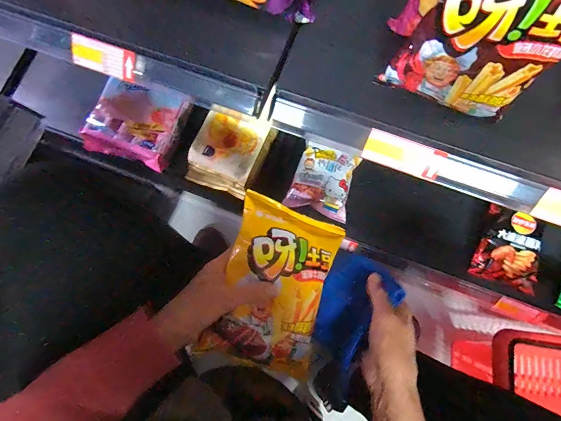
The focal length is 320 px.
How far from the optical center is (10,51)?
3.049ft

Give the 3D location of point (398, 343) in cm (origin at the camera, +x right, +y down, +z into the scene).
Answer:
(12.1, 13.7, 32.5)

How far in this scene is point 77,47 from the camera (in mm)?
403

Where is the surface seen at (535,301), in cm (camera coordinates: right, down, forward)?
(51.2, 18.4, 64.1)

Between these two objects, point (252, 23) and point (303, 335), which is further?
point (252, 23)

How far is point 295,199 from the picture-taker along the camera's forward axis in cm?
63.6

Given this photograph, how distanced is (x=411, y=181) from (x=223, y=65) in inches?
19.43

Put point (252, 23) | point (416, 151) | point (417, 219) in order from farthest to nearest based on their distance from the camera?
point (417, 219) > point (252, 23) > point (416, 151)

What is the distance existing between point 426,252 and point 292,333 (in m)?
0.471

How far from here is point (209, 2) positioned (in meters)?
0.517

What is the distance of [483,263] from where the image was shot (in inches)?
23.93

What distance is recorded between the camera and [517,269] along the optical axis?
1.935 ft

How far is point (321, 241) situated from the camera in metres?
0.417

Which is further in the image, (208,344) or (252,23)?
(252,23)

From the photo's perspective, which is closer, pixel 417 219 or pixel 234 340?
pixel 234 340

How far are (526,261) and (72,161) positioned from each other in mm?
966

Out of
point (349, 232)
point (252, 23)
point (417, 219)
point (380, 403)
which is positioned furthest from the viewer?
point (349, 232)

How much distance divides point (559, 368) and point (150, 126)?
975 mm

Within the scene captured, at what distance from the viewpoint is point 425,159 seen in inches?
14.77

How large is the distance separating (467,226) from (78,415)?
71.2 centimetres

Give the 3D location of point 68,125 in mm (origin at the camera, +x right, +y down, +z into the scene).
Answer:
(-558, -224, 823)

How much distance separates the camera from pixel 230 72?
1.915 ft

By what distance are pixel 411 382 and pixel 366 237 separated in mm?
501
